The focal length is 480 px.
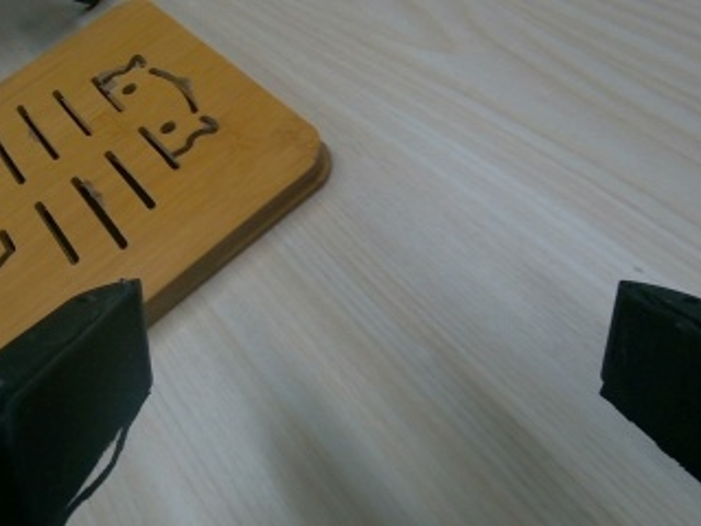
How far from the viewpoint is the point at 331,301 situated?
145 millimetres

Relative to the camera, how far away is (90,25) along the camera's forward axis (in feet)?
0.666

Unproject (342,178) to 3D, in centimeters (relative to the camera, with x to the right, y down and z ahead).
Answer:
(-0.3, -2.9, 16.5)

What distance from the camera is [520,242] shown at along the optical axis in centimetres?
14.6

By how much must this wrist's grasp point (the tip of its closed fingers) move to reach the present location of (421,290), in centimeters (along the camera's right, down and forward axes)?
(1.7, 0.0, 3.0)

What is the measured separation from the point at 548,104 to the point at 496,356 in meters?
0.094

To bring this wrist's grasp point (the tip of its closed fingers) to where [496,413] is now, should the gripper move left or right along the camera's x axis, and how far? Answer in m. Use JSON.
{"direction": "right", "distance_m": 0.034}

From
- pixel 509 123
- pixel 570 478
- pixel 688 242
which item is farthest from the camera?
pixel 509 123

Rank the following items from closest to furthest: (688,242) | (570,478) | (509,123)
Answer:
(570,478) → (688,242) → (509,123)

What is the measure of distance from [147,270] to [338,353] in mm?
64

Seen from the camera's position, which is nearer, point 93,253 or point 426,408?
point 426,408

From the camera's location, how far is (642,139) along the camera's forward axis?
0.158 metres

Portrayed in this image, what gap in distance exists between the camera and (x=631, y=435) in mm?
120

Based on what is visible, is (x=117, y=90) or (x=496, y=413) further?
(x=117, y=90)

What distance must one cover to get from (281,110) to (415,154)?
0.159ft

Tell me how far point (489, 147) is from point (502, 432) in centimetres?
9.2

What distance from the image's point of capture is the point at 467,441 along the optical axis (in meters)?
0.123

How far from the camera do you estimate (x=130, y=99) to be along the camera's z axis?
0.177 metres

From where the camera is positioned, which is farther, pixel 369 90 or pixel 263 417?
pixel 369 90

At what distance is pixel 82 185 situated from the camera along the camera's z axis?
0.166 metres

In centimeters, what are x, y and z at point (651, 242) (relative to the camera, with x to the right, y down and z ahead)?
(8.8, -0.6, 14.2)

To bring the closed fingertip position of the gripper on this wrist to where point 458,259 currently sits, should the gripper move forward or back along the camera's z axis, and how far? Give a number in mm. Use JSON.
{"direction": "forward", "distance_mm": 33}

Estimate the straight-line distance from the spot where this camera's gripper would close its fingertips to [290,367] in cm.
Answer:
3.9

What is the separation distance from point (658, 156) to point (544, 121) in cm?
3.6

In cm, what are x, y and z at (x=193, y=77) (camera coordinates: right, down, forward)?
(-6.0, -7.0, 17.8)

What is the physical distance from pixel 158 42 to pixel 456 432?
183 mm

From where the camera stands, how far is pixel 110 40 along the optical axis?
196 millimetres
